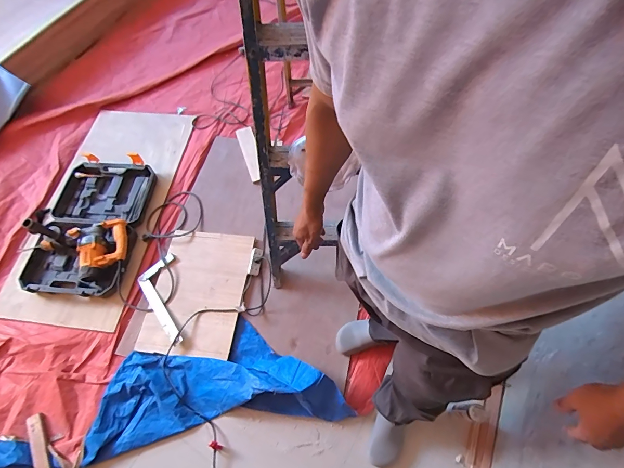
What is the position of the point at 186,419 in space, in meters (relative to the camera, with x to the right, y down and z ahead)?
(-0.413, 0.614, 1.118)

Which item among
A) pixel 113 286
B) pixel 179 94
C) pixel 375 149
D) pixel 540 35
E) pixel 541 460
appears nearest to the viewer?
pixel 540 35

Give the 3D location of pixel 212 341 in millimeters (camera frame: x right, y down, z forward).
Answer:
(-352, 383, 1201)

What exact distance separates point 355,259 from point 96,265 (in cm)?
119.0

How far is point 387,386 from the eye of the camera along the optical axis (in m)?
1.003

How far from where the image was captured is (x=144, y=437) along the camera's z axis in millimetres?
1097

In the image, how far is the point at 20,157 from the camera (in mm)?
1638

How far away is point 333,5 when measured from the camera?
9.51 inches

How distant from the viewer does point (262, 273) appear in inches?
51.87

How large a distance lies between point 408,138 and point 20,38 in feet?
7.495

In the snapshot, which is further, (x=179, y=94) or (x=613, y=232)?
(x=179, y=94)

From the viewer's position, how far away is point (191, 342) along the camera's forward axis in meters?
1.209

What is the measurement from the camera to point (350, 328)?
3.880 ft

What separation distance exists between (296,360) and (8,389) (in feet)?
3.336

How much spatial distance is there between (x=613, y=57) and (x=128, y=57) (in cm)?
232.4

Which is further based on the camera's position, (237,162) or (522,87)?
(237,162)

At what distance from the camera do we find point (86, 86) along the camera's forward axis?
1836mm

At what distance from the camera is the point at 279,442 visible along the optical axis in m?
1.085

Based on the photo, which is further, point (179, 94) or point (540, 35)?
point (179, 94)

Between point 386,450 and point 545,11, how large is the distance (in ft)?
3.797

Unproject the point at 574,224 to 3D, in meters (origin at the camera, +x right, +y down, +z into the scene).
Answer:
(0.143, -0.005, 0.183)

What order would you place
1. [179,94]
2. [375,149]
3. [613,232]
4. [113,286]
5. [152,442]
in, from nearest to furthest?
[613,232] → [375,149] → [152,442] → [113,286] → [179,94]

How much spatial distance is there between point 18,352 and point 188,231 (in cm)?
72.5
